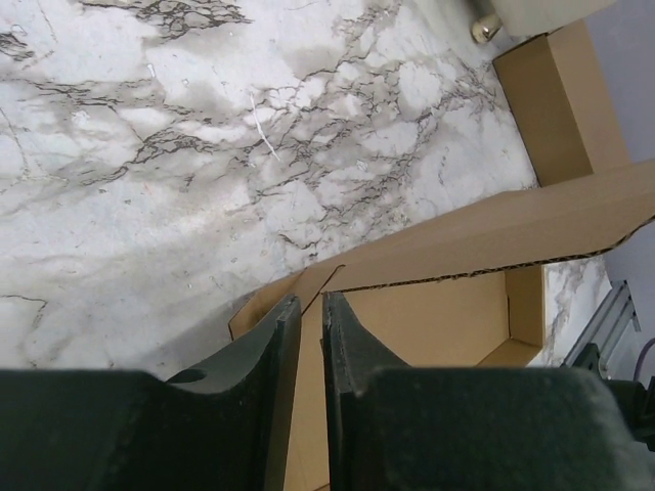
which of pixel (x=261, y=78) and pixel (x=361, y=355) does the camera see from farther away
Answer:
Pixel (x=261, y=78)
Tell me the distance from the viewpoint to pixel (x=221, y=234).
Answer:
21.0 cm
Depth to pixel (x=317, y=93), please.
Answer:
27.1 cm
From the camera's point of view, which is nearer: pixel (x=528, y=179) or pixel (x=399, y=154)?
Answer:
Pixel (x=399, y=154)
depth of pixel (x=135, y=196)
Answer:
18.4 cm
how far is it pixel (x=135, y=196) to pixel (x=528, y=179)
Answer:
45.0 cm
